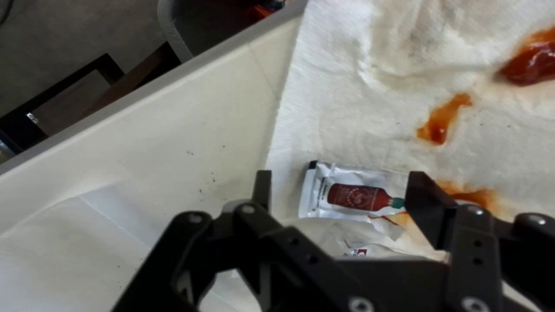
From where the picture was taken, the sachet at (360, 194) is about 193mm away.
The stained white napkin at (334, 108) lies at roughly 164mm from the camera.
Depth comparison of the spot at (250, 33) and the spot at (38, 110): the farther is the spot at (38, 110).
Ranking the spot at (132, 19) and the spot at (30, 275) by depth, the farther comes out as the spot at (132, 19).
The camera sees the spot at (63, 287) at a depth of 260mm.
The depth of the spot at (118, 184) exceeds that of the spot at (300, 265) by 116mm.
